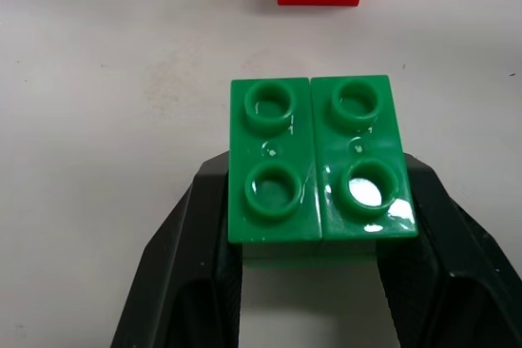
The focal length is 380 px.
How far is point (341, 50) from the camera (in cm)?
13.4
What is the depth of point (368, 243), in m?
0.069
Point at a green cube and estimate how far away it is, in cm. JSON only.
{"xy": [273, 201], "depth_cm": 7.0}
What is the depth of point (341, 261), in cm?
8.3
